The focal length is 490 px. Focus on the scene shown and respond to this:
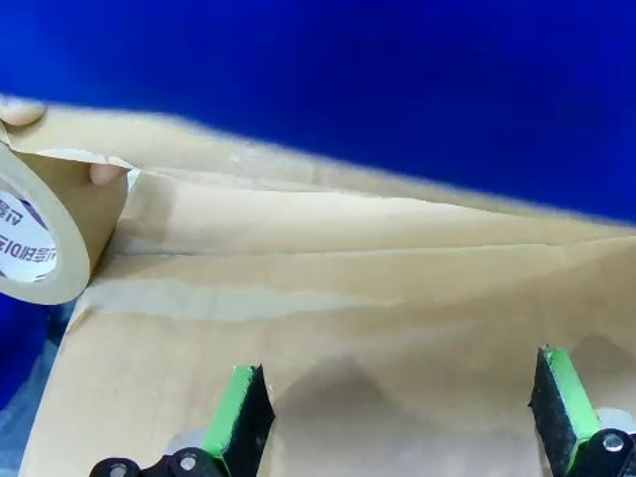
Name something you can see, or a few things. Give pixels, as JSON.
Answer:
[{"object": "brown tape roll", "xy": [12, 224]}]

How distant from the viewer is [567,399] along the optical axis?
0.106m

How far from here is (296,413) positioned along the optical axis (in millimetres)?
160

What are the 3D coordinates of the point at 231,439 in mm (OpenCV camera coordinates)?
(-22, 48, 111)

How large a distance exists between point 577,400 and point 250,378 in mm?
87

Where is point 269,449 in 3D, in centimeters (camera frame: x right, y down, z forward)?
(-1.7, 6.9, 15.2)

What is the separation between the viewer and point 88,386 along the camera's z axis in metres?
0.188

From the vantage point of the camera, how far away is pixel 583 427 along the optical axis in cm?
9.6

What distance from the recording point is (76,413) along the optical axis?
181 millimetres

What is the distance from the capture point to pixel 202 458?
101mm

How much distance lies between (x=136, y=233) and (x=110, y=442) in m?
0.112

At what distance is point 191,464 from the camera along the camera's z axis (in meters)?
0.100

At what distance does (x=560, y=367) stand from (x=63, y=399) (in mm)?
193

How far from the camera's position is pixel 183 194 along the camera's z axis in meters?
0.256
